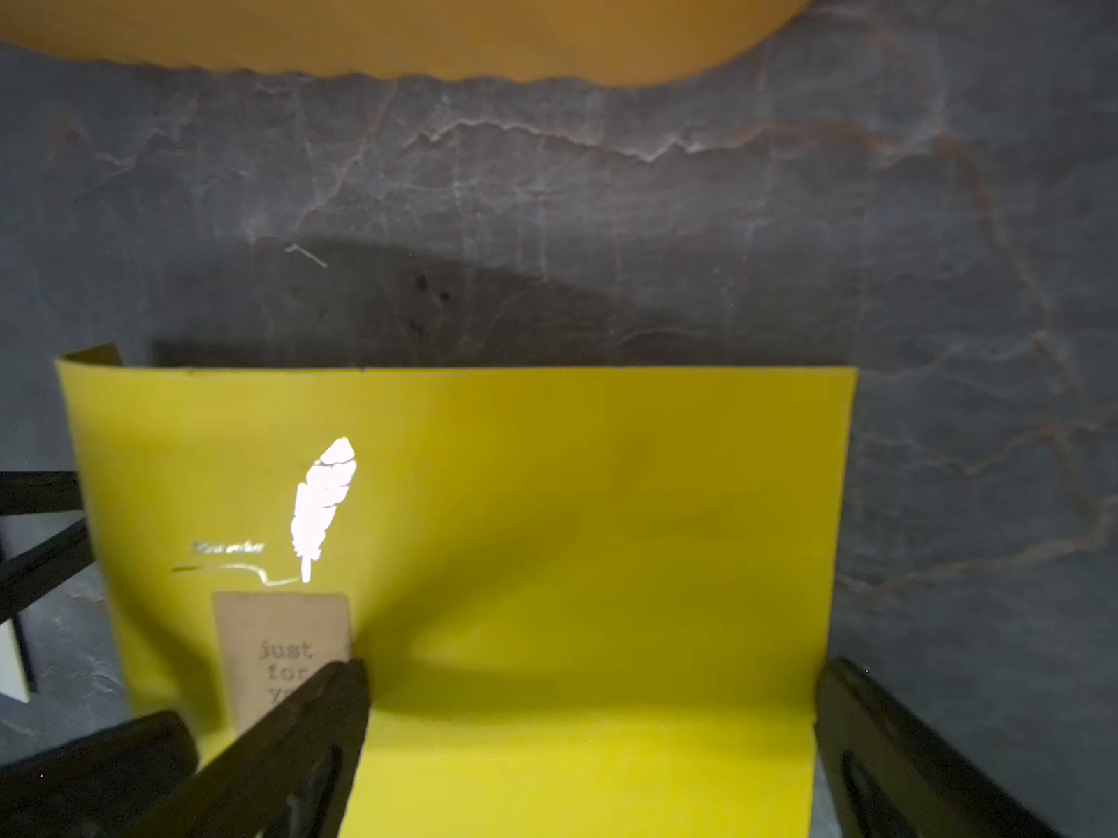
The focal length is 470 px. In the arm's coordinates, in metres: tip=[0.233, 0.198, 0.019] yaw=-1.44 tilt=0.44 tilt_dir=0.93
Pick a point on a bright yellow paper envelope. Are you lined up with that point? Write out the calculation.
Bright yellow paper envelope: pixel (572, 542)
Going straight down, the gripper lands at: (596, 681)
Offset right in the picture ≈ -0.004 m
Offset up in the picture ≈ 0.028 m
Picture right, in the arm's axes = (cos(yaw), sin(yaw)) = (cos(-1.44), sin(-1.44)) = (0.130, -0.991)
Picture up, in the arm's axes = (-sin(yaw), cos(yaw)) = (0.991, 0.130)
Move = offset right × picture right + offset up × picture up = -0.004 × (0.130, -0.991) + 0.028 × (0.991, 0.130) = (0.027, 0.008) m
Target = tip + move = (0.233, 0.198) + (0.027, 0.008) = (0.260, 0.206) m
Length of the move = √(0.027² + 0.008²) = 0.028 m
Lined up (within 0.02 m)? 0.028 ≥ 0.02, so no
